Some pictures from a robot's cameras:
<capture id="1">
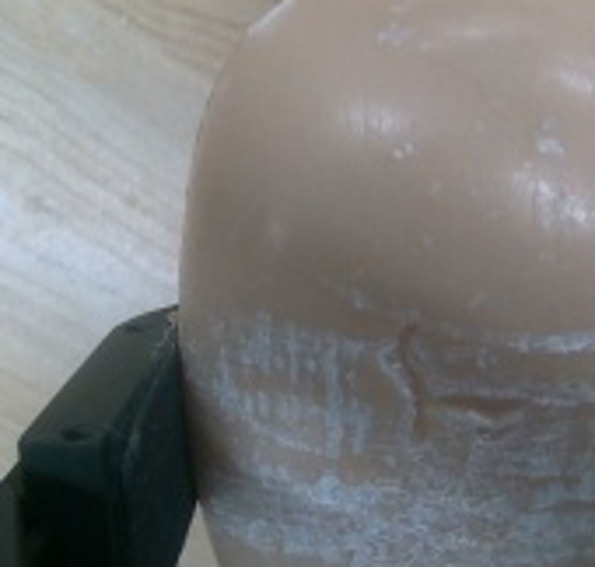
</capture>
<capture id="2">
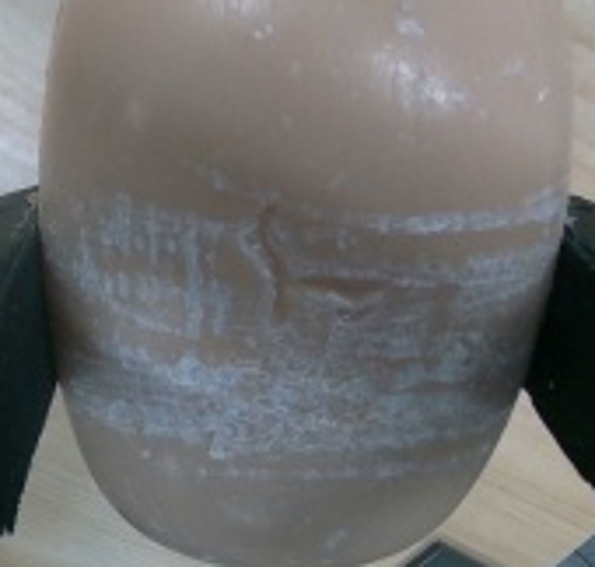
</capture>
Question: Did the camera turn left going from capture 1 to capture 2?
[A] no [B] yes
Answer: [A]

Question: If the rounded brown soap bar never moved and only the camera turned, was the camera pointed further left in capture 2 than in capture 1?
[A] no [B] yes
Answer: [A]

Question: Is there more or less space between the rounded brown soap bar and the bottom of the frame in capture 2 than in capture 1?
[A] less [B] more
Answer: [B]

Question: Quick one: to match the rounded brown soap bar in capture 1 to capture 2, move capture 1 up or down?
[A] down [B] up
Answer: [B]

